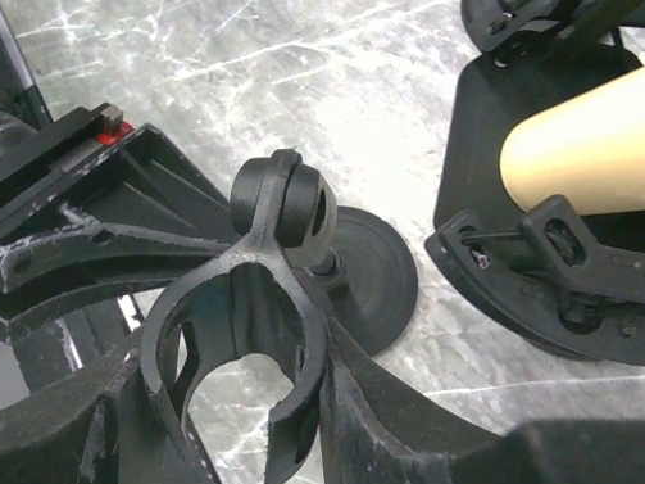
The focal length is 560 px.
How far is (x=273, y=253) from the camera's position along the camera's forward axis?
0.380 feet

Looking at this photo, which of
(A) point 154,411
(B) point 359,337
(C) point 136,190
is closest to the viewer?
(A) point 154,411

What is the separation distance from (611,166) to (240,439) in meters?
0.355

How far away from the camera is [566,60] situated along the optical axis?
17.3 cm

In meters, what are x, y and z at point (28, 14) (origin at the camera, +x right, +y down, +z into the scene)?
(-0.280, -0.216, 0.505)

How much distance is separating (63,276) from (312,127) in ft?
0.863

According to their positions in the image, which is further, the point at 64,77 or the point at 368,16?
the point at 64,77

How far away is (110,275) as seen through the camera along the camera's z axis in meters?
0.237

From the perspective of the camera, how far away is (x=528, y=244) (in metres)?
0.121

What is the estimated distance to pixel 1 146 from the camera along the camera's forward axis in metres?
0.216

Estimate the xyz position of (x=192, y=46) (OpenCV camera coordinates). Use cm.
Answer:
(-11.2, -16.7, 47.1)

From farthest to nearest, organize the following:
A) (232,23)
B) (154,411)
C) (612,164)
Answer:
(232,23), (612,164), (154,411)

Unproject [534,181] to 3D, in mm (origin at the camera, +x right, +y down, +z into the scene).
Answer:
(57, -16, 159)

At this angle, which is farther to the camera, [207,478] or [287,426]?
[207,478]

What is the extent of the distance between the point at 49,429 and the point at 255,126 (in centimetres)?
40.3

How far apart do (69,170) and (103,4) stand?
1.143ft

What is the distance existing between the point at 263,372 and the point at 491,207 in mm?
290

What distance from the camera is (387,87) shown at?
438 millimetres

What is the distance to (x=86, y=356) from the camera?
0.442m

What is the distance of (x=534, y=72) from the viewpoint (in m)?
0.175

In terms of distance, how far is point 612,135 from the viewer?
128 mm

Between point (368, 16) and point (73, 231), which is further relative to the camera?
point (368, 16)

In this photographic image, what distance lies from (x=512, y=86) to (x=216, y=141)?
12.54 inches
